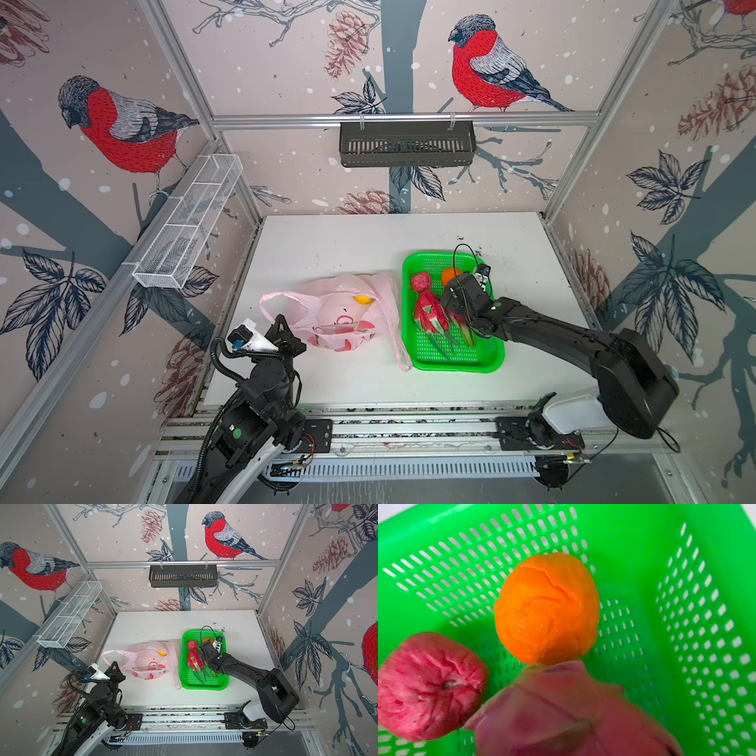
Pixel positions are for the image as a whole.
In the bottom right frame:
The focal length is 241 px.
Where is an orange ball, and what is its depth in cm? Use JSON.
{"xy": [547, 605], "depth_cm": 13.7}
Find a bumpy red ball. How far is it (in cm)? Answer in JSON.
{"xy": [427, 687], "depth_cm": 15.4}
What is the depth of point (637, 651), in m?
0.186
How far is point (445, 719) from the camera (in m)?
0.163
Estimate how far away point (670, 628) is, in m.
0.162
